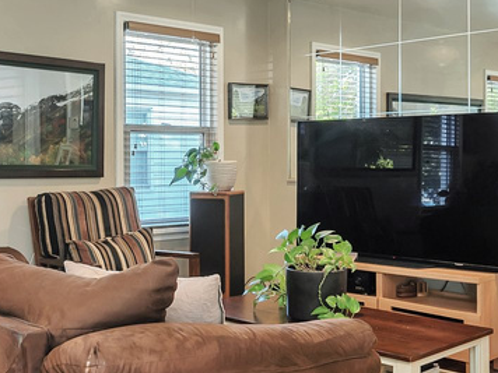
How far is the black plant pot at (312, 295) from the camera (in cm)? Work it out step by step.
Opposite edges: (285, 291), (345, 291)
Actual size: about 20.8 cm
Apparent size = 345 - 285 = 60 px
Focal length: about 760 px
Distance = focal length * actual size / apparent size = 760 * 20.8 / 60 = 263.5 cm
